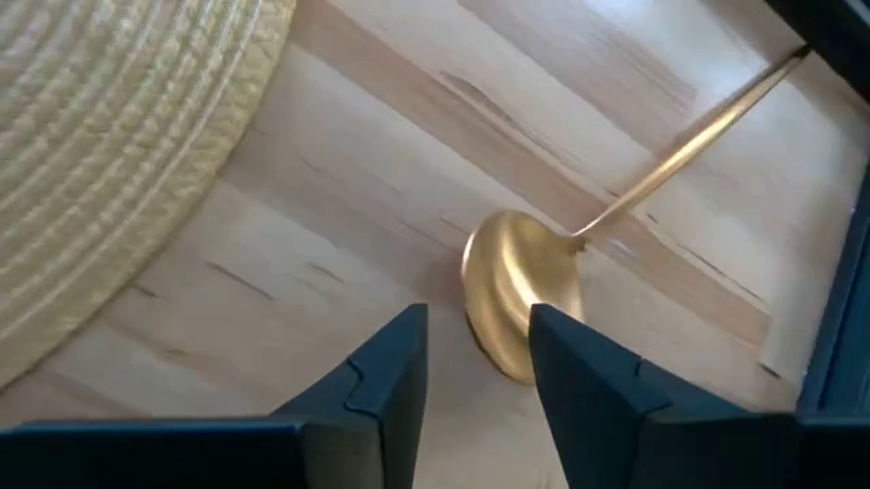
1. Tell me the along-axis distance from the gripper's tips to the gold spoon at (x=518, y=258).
About 0.035 metres
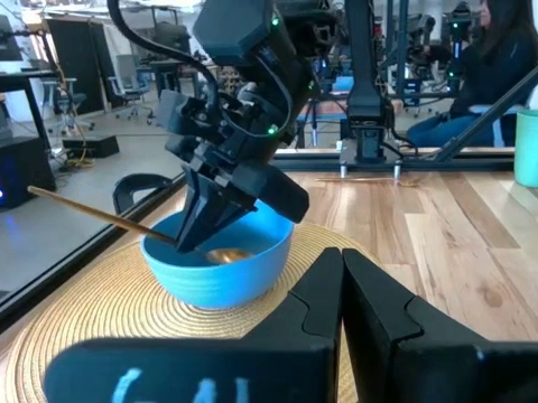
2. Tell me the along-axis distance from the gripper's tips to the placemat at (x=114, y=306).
About 0.228 metres
